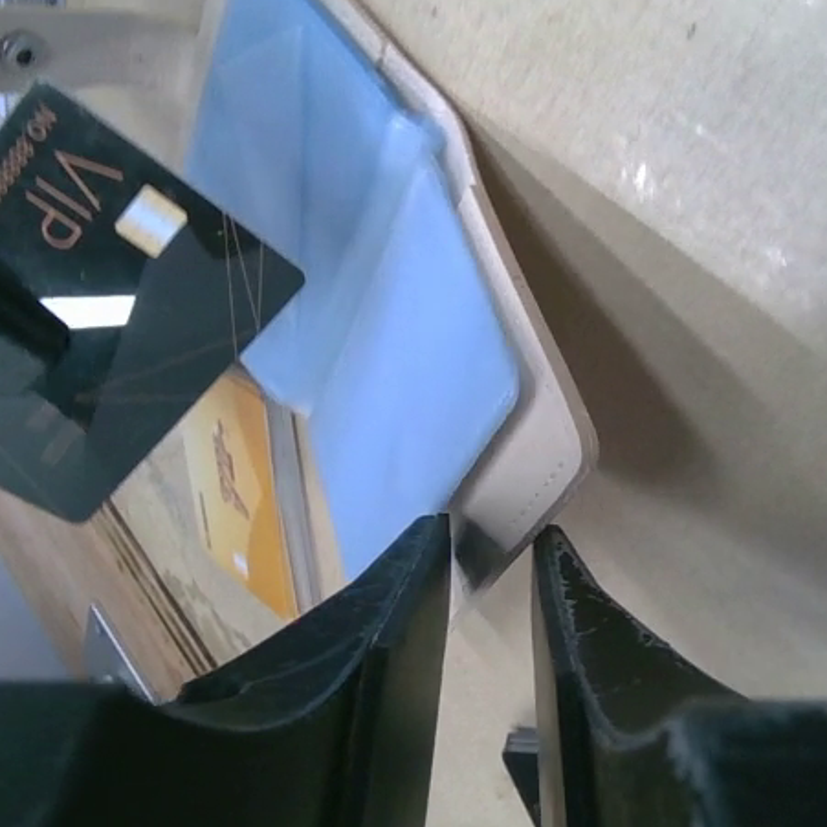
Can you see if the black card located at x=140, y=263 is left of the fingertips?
yep
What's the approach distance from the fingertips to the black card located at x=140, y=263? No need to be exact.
3 centimeters
